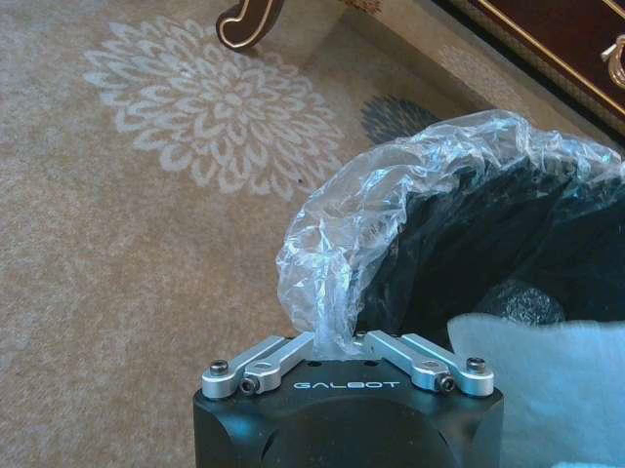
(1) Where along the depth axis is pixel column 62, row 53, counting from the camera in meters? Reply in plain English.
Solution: By my estimate, pixel column 62, row 53 is 0.573 m from the camera.
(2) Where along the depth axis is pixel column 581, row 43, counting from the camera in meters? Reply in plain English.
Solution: By my estimate, pixel column 581, row 43 is 0.611 m from the camera.
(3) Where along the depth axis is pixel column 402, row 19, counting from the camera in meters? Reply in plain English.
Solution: By my estimate, pixel column 402, row 19 is 1.374 m from the camera.
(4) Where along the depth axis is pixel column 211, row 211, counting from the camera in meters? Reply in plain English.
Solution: By my estimate, pixel column 211, row 211 is 0.549 m from the camera.
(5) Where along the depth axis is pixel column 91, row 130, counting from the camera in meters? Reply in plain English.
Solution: By my estimate, pixel column 91, row 130 is 0.526 m from the camera.
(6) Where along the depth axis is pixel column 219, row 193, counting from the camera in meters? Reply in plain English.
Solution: By my estimate, pixel column 219, row 193 is 0.571 m from the camera.
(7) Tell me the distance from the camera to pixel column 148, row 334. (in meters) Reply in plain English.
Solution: The distance between the lens and pixel column 148, row 334 is 0.424 m.
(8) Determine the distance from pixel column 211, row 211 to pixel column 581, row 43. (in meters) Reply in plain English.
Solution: A string stretched from pixel column 211, row 211 to pixel column 581, row 43 would measure 0.640 m.
